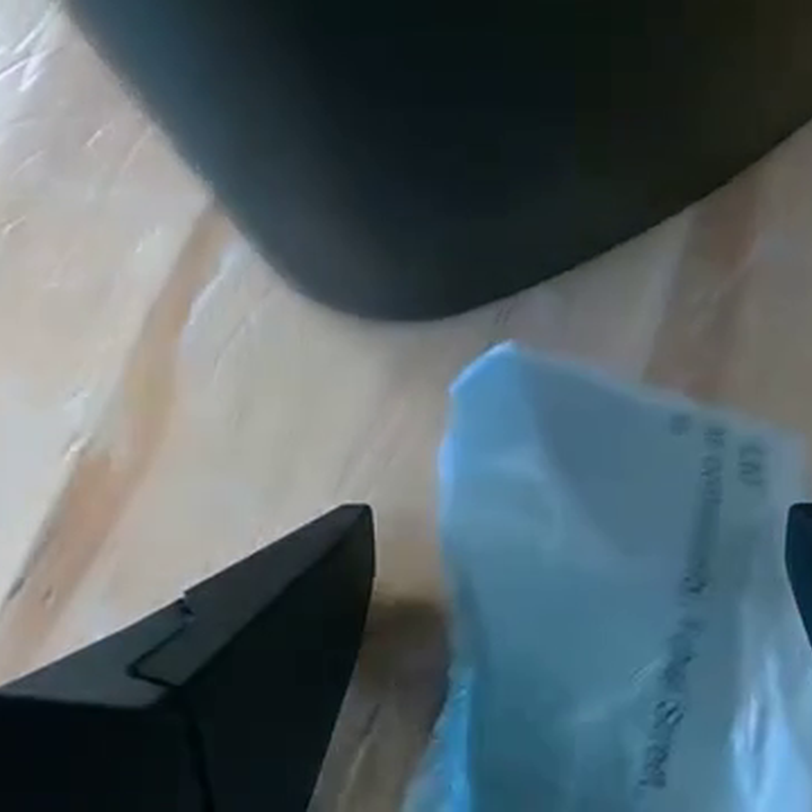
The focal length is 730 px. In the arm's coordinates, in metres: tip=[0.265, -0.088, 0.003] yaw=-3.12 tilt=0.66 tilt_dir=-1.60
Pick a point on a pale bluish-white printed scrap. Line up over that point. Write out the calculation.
Pale bluish-white printed scrap: pixel (628, 596)
Going straight down, the gripper lands at: (573, 542)
Offset right in the image: about 0.009 m
Offset up in the image: about -0.008 m
Image right, in the arm's axes = (cos(yaw), sin(yaw)) = (cos(-3.12), sin(-3.12)) = (-1.000, -0.022)
Image up, in the arm's axes = (-sin(yaw), cos(yaw)) = (0.022, -1.000)
Move = offset right * image right + offset up * image up = 0.009 * (-1.000, -0.022) + (-0.008) * (0.022, -1.000) = (-0.009, 0.008) m
Goal = tip + move = (0.265, -0.088) + (-0.009, 0.008) = (0.256, -0.080) m
Distance to move = sqrt((-0.009)^2 + 0.008^2) = 0.012 m
Lined up before the move (within 0.02 m)? 0.012 < 0.02, so yes
